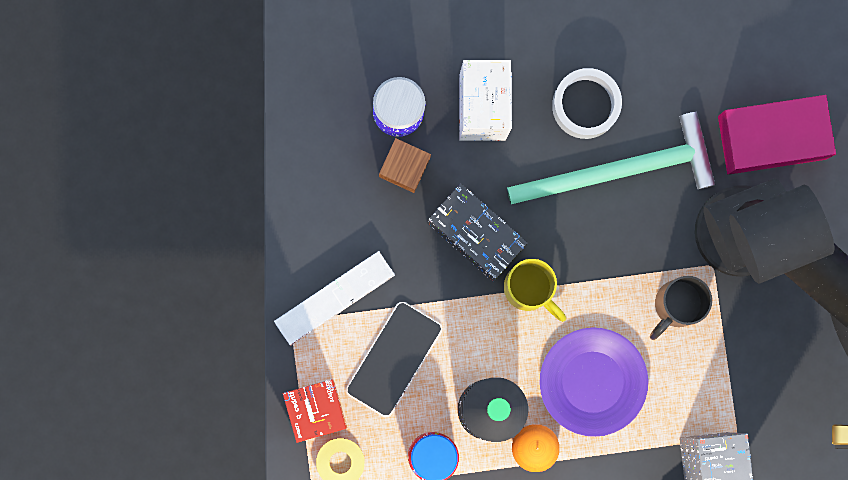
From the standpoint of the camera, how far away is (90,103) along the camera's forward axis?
4.441m

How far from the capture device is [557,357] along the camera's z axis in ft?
11.999

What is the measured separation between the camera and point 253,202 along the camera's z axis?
174.65 inches

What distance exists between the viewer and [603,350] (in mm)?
3667

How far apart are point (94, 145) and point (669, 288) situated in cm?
122.7

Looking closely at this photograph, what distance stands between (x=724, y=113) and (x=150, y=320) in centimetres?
124.2

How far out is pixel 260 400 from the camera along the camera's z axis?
173.75 inches

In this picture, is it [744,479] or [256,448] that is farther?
[256,448]

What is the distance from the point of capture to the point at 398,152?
11.916 feet

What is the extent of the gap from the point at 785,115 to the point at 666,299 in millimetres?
316

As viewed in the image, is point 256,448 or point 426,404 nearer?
point 426,404

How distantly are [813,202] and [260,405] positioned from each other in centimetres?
138.5

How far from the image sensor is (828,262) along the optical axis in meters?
3.396

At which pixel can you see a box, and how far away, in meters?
(315,410), 3.460 meters

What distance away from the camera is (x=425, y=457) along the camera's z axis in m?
3.535

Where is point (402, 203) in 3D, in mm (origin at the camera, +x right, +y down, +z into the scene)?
(-31, -53, 3684)

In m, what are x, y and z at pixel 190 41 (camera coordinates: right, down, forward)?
(-0.411, -0.349, 4.453)

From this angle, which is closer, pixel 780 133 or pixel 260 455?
pixel 780 133
